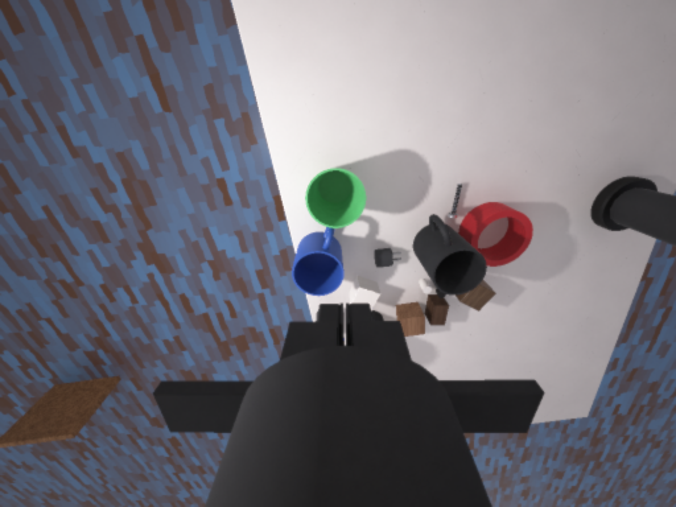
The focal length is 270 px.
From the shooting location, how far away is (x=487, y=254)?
47.9 centimetres

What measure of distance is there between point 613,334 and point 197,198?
61.11 inches

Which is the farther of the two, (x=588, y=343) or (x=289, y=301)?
(x=289, y=301)

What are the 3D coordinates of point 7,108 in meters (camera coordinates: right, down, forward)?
(-1.388, -0.607, 1.151)

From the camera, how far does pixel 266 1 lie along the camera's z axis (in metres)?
0.340

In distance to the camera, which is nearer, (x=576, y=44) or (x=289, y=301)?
(x=576, y=44)

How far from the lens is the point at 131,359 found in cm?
178.9

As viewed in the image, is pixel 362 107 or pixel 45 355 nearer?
pixel 362 107

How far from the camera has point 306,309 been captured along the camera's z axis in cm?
165.2

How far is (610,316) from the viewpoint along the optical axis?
579mm

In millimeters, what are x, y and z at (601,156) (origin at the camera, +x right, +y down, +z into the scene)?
(417, -154, 434)

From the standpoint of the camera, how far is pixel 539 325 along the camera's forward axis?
1.920ft

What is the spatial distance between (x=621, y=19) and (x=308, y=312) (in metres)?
1.561

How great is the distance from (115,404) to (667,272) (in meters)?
3.685

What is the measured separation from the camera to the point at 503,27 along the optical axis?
1.175ft

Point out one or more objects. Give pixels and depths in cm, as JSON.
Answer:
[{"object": "bolt", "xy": [456, 202], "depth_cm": 45.0}, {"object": "plug", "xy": [384, 258], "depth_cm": 47.3}, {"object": "cube", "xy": [365, 292], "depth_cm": 48.5}, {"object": "cup", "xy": [336, 198], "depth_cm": 44.8}, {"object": "mug", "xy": [318, 267], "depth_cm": 50.3}]

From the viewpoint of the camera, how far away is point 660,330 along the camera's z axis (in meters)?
1.810

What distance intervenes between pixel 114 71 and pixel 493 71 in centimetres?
141.5
